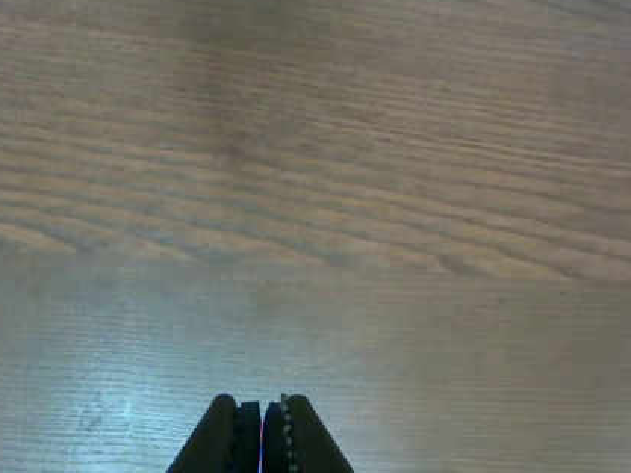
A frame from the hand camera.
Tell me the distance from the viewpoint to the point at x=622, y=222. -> 38.6 cm
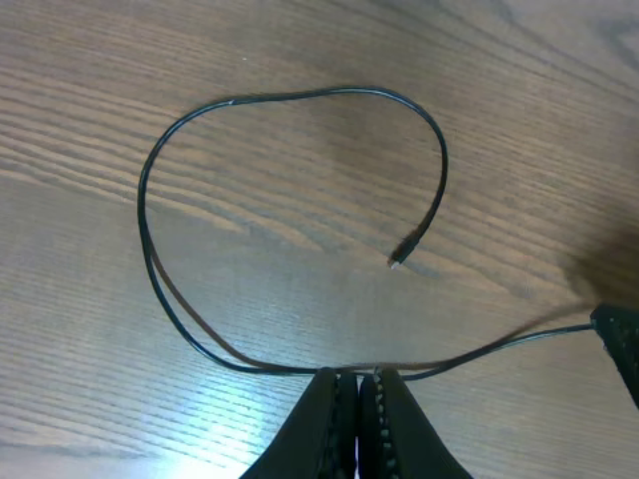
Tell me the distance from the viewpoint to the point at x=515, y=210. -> 35.3 cm
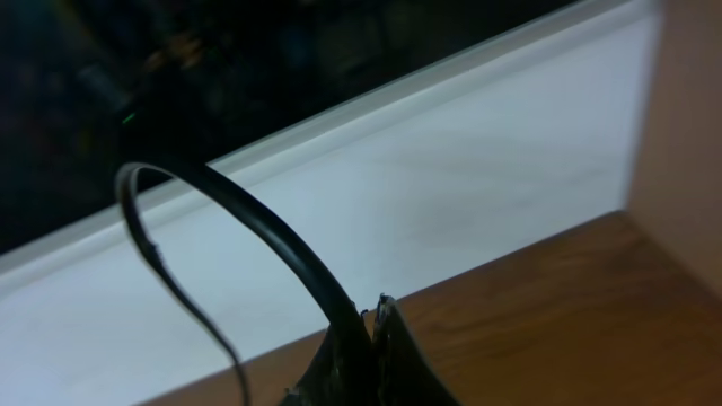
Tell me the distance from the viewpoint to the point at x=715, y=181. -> 46.0 cm
